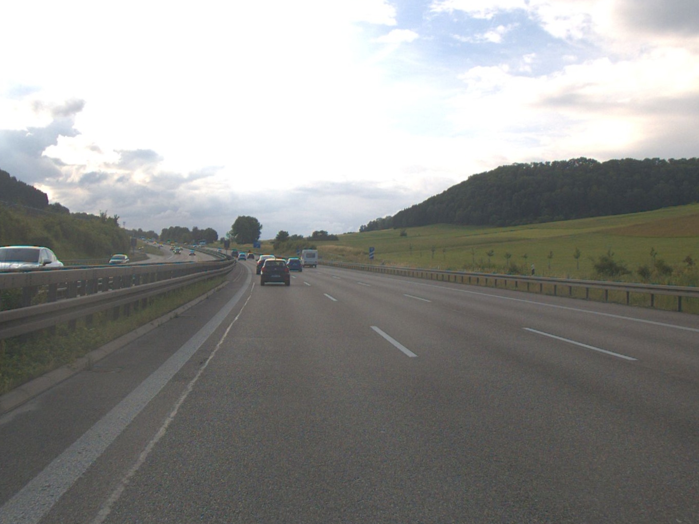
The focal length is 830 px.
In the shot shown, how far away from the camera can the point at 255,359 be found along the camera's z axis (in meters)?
12.5

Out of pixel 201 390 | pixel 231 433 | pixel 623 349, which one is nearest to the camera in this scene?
pixel 231 433

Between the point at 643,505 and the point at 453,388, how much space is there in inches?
188

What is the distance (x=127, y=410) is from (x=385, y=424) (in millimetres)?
2559

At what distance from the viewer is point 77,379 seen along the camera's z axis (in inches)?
401

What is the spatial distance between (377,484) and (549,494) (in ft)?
3.70

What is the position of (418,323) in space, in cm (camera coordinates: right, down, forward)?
(164, 140, 1997)

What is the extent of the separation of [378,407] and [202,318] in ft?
42.3

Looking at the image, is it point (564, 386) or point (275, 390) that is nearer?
point (275, 390)

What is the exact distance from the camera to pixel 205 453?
254 inches

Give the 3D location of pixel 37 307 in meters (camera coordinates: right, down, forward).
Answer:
(-4.00, 0.56, 10.49)

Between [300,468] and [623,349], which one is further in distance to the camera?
[623,349]

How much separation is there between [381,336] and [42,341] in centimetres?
768

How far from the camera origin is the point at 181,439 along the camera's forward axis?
6.96 metres

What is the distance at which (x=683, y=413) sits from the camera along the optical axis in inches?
338

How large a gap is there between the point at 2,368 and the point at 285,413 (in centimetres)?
348

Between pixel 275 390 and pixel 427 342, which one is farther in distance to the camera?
pixel 427 342

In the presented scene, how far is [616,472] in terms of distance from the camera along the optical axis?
20.2 feet

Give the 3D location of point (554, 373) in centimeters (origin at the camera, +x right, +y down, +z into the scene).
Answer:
(281, 146, 1161)

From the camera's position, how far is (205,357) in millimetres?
12609

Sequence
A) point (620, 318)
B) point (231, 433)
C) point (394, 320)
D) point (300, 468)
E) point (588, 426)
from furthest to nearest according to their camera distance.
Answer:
point (620, 318) > point (394, 320) > point (588, 426) > point (231, 433) > point (300, 468)

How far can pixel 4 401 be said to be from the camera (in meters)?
7.89

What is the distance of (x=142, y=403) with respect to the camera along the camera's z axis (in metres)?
8.60
